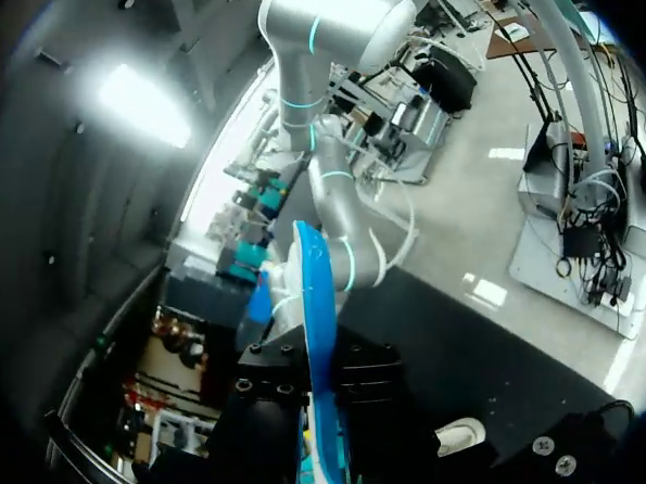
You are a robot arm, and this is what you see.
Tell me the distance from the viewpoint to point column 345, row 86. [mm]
1648 millimetres
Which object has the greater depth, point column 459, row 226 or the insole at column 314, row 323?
Point column 459, row 226
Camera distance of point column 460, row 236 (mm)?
1232 millimetres
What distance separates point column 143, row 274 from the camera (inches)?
156.1 inches
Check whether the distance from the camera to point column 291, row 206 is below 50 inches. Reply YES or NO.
NO
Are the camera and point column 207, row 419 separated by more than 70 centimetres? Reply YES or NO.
YES
